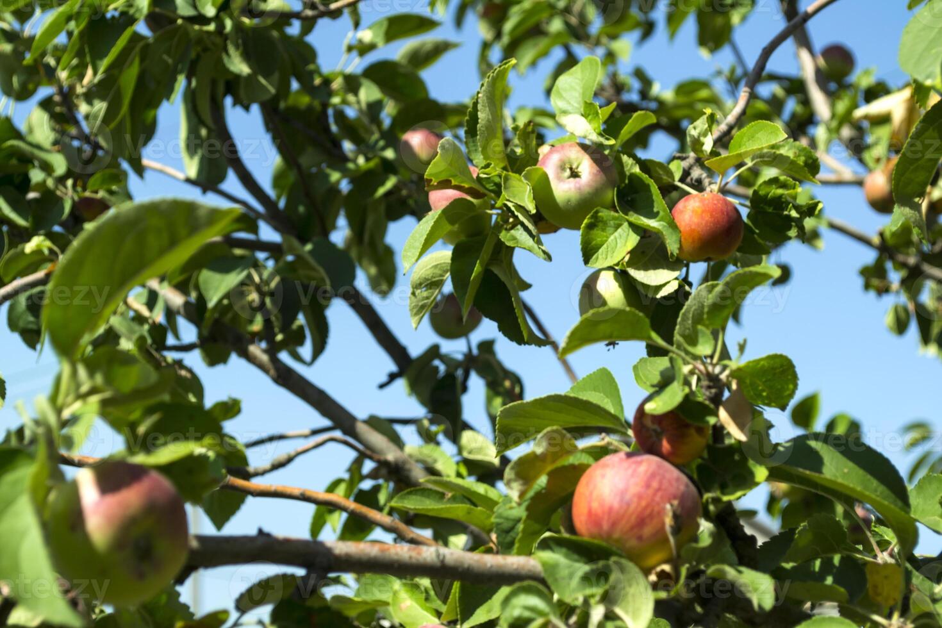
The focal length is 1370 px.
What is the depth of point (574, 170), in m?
0.905
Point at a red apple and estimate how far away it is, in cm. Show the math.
Position in the image: (118, 531)
Edges: (70, 482), (168, 584)
Apparent size = √((168 − 70)² + (584 − 482)²) = 141 px
Actual size ≈ 6.3 cm
Depth = focal length × actual size ÷ apparent size = 1370 × 6.3 ÷ 141 = 61.2 cm
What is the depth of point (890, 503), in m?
0.767
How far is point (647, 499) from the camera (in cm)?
72.6
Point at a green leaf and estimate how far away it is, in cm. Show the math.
Position in the image: (125, 263)
Edges: (44, 323), (202, 204)
Apparent size = √((202 − 44)² + (323 − 204)²) = 198 px
Actual size ≈ 8.9 cm
Depth = focal length × actual size ÷ apparent size = 1370 × 8.9 ÷ 198 = 61.6 cm
